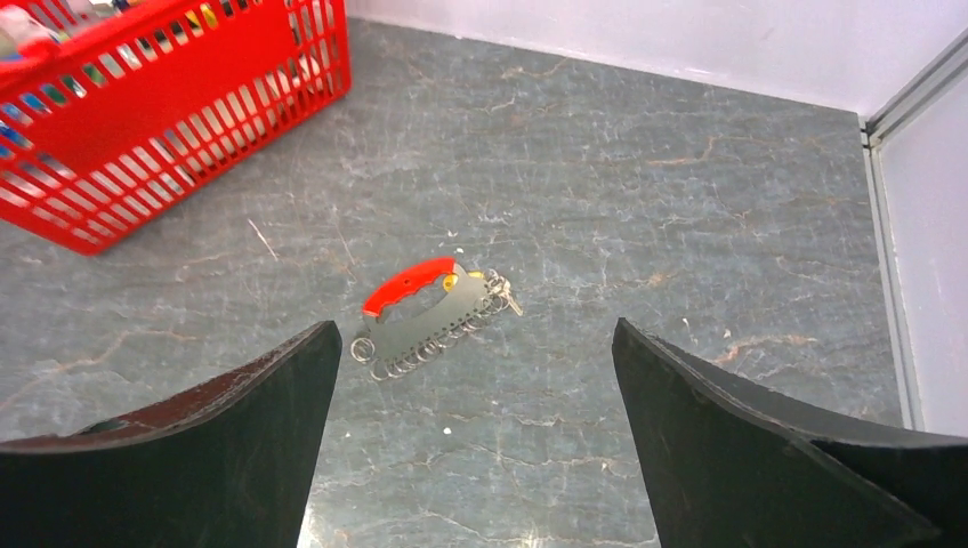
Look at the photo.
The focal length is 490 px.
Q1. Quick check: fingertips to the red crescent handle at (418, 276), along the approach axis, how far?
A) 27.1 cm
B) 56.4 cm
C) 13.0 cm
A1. A

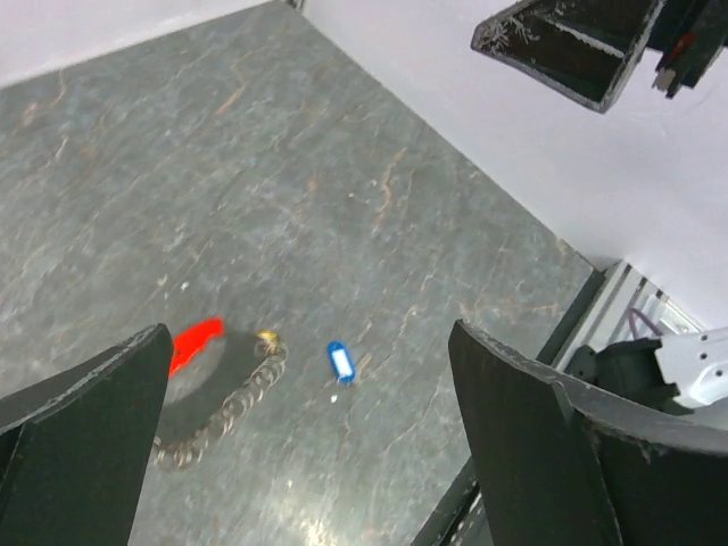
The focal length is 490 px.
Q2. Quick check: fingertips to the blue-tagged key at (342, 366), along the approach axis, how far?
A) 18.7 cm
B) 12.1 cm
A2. A

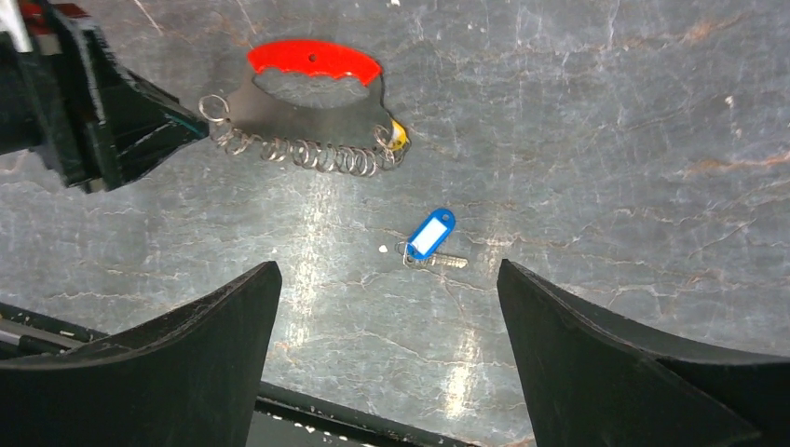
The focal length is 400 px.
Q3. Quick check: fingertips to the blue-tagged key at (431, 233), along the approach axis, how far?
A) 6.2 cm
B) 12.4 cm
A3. B

